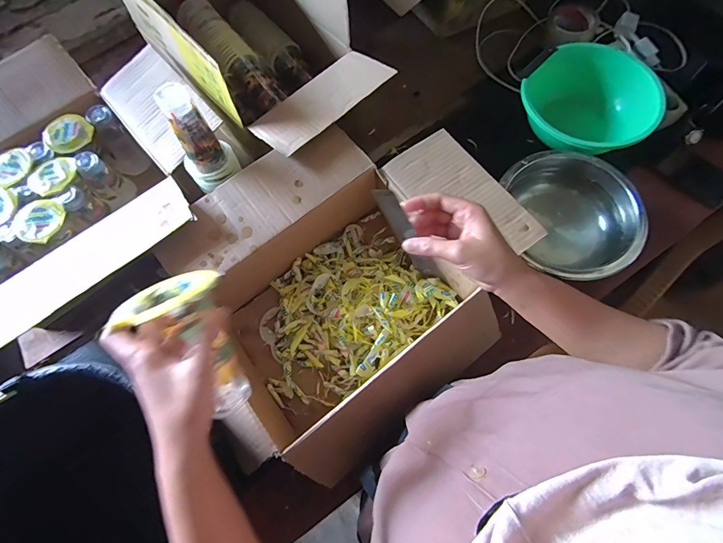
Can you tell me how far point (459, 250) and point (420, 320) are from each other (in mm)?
289

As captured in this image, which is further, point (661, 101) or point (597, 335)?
point (661, 101)

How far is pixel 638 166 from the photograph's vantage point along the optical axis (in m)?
0.69

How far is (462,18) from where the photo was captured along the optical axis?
0.78 m

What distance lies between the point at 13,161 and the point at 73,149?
0.09m

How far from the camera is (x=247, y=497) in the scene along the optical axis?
1.727ft

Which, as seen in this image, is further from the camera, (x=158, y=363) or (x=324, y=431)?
(x=324, y=431)

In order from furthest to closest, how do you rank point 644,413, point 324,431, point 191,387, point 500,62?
point 500,62 → point 324,431 → point 191,387 → point 644,413

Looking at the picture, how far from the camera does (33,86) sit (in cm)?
62.0

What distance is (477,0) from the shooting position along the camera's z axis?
75.2 cm

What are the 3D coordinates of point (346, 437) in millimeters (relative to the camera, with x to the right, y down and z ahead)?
(-20, 224, 510)

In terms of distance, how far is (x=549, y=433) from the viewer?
0.24 m

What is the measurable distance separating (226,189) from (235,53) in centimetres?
29.8

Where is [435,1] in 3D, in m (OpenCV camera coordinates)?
(0.147, -0.534, 0.746)

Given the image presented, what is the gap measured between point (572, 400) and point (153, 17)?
756 millimetres

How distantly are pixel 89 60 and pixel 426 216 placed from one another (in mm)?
900

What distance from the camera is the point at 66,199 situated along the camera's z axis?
58.0 cm

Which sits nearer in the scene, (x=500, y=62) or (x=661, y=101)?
(x=661, y=101)

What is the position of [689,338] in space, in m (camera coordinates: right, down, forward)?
(0.291, 0.059, 0.334)

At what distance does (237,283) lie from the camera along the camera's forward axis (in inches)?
23.10

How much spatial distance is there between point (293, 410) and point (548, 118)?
0.72 m

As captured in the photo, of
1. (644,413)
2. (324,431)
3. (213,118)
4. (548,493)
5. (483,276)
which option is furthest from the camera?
(213,118)

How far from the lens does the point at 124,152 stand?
728 mm
